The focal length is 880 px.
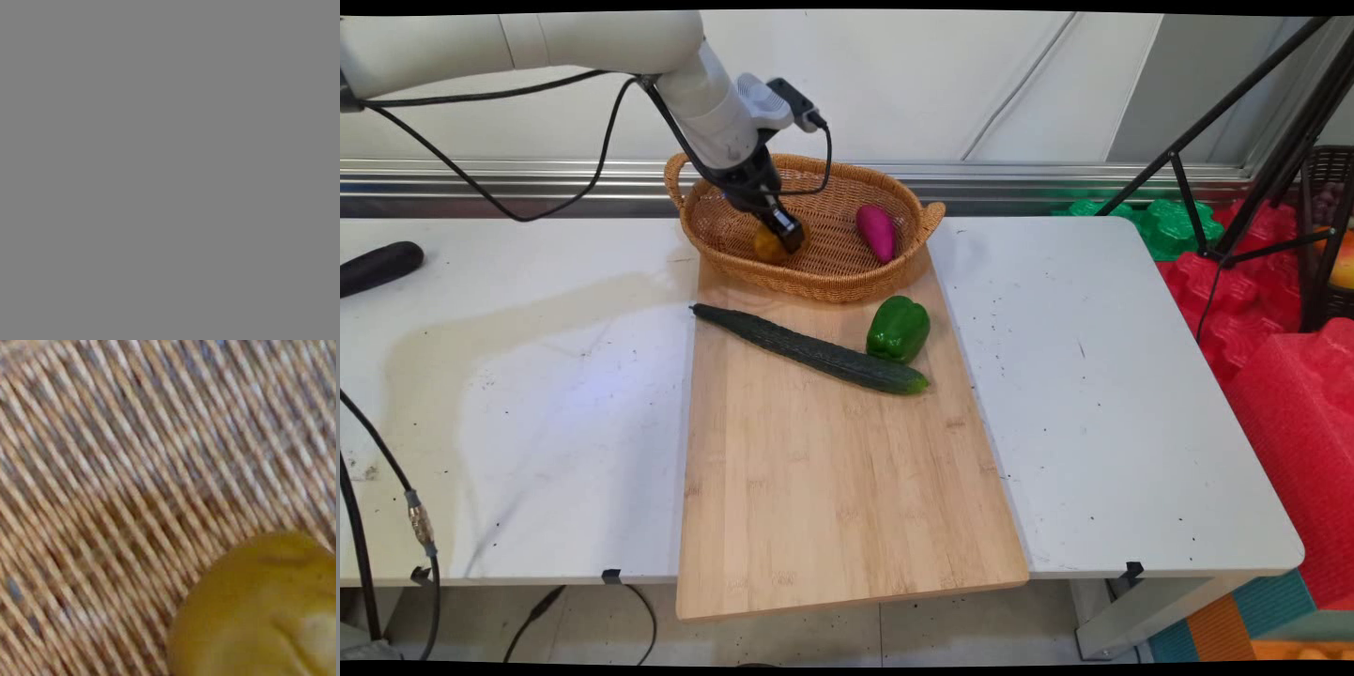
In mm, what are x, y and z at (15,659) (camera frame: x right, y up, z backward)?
(-43, -43, -244)

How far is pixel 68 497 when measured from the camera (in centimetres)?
24.9

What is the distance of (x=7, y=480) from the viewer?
9.88 inches

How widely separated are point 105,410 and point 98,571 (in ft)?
0.15

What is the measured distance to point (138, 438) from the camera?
0.25 m

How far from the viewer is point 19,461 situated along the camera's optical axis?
25.1 cm

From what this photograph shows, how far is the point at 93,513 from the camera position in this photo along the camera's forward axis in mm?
249

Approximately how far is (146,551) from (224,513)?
24 millimetres

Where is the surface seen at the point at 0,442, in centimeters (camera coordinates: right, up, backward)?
(-4.8, 1.9, -25.3)

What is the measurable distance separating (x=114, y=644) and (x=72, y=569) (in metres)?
0.02

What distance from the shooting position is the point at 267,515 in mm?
244

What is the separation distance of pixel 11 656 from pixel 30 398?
0.242 ft

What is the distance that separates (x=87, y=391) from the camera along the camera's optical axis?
25.3 centimetres

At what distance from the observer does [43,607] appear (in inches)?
9.68

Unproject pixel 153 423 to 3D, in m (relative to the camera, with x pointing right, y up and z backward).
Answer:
(-0.004, 0.024, -0.252)

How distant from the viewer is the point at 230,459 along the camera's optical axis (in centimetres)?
24.9
